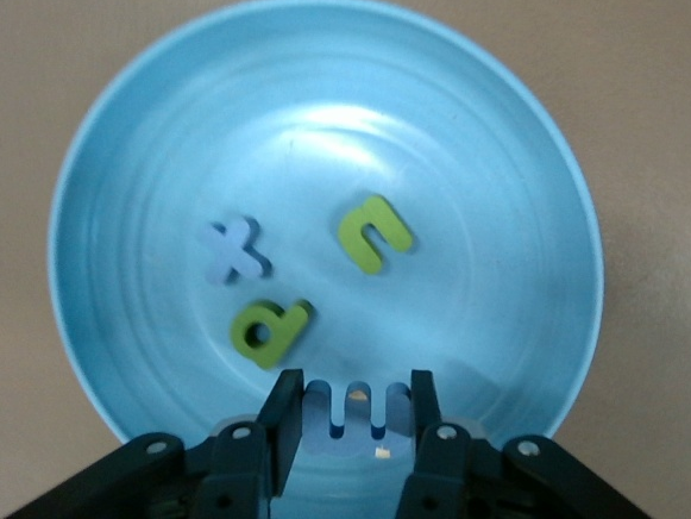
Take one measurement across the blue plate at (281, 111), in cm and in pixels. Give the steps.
Real size: about 19.6 cm
Edges: (75, 139), (587, 369)
Size in pixels = sqrt((587 - 75)^2 + (369 - 139)^2) = 561 px
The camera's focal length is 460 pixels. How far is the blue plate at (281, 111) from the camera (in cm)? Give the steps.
Distance = focal length * real size / size in pixels = 460 * 19.6 / 561 = 16.1 cm
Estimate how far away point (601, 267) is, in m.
0.154
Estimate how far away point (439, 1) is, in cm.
16.9
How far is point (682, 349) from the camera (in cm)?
18.3
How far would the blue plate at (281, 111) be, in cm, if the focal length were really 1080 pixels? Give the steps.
Distance = focal length * real size / size in pixels = 1080 * 19.6 / 561 = 37.7 cm
